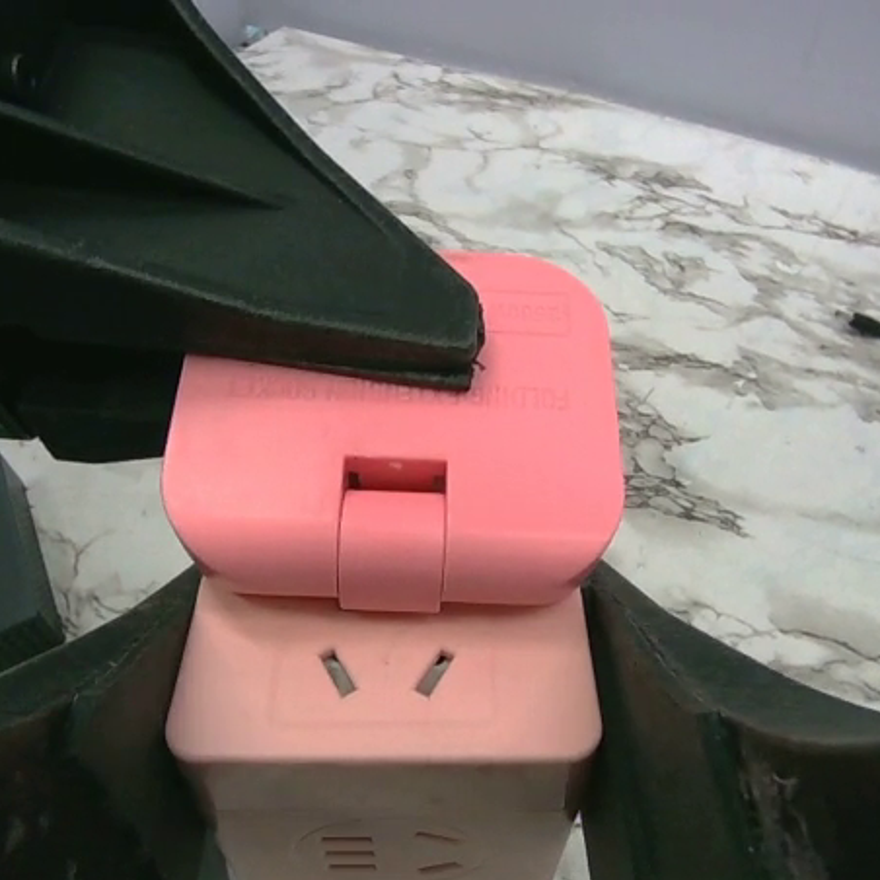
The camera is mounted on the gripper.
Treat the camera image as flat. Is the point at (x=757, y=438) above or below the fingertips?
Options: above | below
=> above
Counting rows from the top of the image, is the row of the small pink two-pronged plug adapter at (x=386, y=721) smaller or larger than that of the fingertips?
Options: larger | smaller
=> larger
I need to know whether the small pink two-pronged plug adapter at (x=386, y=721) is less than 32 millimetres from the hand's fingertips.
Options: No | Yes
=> No
